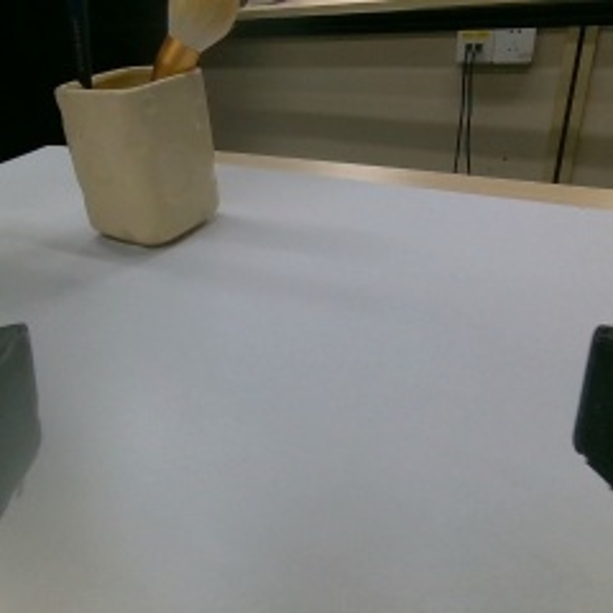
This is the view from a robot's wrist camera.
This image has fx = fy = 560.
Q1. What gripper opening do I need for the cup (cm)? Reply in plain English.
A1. Close to 9.6 cm.

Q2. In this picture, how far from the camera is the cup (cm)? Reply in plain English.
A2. 34.5 cm or so.

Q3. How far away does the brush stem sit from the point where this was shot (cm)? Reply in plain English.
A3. Depth: 36.5 cm.

